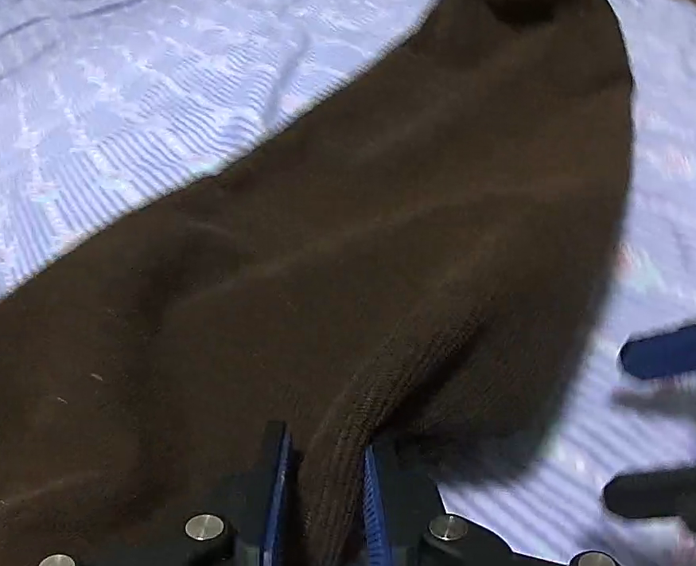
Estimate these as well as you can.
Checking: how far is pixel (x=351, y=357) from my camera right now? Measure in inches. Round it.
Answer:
From the lens, pixel (x=351, y=357) is about 6 inches away.
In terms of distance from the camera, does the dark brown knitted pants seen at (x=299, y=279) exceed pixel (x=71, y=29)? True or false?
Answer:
false
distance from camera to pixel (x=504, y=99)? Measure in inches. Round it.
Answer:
Judging by eye, pixel (x=504, y=99) is 11 inches from the camera.
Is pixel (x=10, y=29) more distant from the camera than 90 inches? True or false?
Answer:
false
